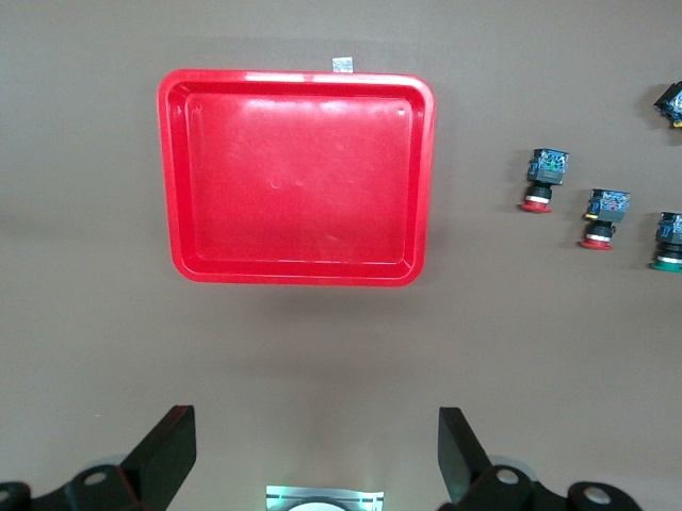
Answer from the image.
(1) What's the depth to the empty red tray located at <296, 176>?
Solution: 21.1 in or so.
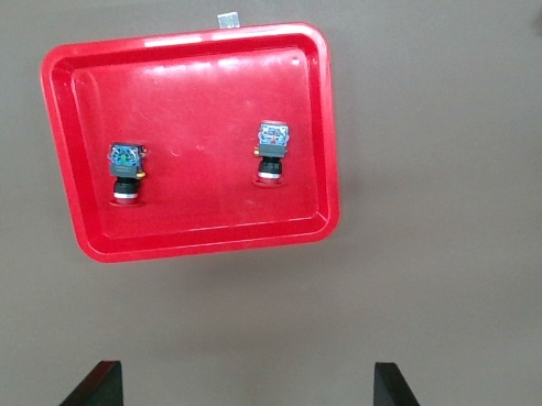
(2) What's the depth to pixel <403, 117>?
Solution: 21.2 in or so.
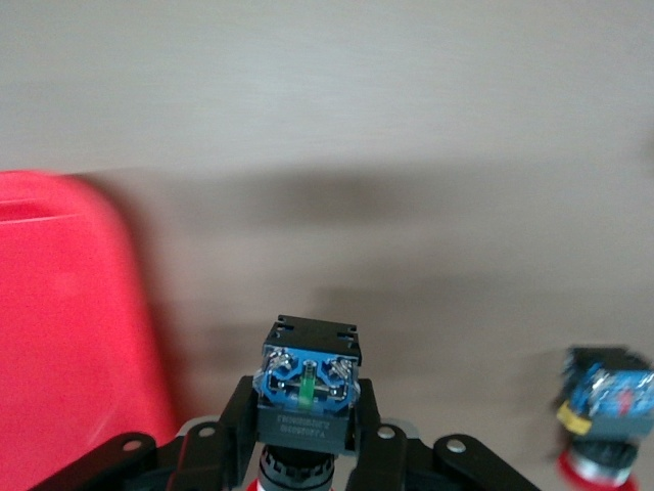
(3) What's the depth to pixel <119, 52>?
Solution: 7.3 in or so.
